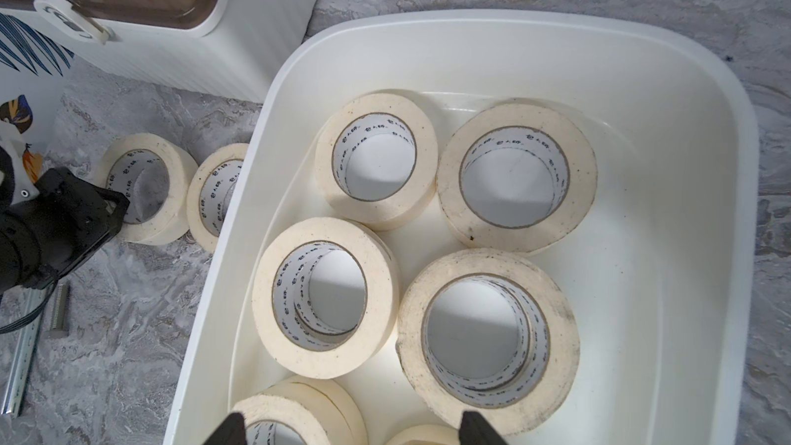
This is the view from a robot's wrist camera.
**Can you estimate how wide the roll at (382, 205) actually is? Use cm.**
11.8 centimeters, roughly.

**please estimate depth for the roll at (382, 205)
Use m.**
That's 0.299 meters.

